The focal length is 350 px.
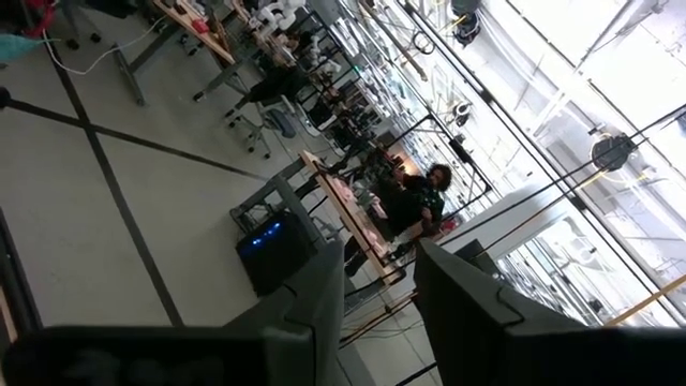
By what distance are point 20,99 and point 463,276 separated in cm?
255.5

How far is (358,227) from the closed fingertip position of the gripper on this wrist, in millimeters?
2519

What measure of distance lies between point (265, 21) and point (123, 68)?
140.1cm

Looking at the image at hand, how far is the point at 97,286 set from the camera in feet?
5.127

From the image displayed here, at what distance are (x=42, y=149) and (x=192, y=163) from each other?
120.5cm

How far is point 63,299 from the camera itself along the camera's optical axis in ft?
4.633

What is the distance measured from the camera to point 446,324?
80 mm

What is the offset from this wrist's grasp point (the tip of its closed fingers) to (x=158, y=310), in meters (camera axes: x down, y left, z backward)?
(0.573, 0.957, -1.654)

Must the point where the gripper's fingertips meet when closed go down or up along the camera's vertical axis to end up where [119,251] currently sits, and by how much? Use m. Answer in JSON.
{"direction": "down", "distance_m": 0.276}

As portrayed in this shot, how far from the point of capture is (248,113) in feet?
15.095

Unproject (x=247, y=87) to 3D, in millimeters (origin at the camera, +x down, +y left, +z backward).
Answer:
(-1417, 1273, -4586)

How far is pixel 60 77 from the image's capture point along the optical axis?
2214 mm

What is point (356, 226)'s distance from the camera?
102.69 inches

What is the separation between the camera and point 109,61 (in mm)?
2828

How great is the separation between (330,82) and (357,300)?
3138 millimetres

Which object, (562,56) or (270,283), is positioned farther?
(562,56)

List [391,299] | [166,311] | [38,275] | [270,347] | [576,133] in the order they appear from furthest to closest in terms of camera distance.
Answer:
[576,133], [391,299], [166,311], [38,275], [270,347]

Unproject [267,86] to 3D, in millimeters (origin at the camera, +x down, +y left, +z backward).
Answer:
(-1313, 921, -4211)

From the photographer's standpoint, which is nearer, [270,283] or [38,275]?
[38,275]

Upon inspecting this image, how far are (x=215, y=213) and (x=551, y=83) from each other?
3569 millimetres

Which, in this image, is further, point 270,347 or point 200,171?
point 200,171

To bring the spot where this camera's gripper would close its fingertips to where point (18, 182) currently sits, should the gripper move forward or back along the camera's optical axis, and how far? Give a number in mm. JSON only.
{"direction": "forward", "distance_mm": 1451}

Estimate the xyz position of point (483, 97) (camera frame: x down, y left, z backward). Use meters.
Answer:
(-0.928, -1.337, -3.294)

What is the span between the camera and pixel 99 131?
7.287 feet

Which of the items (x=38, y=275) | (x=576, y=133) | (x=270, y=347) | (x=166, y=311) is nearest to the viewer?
(x=270, y=347)

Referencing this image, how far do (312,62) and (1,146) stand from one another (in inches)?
142.51

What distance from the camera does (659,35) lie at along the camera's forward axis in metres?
2.213
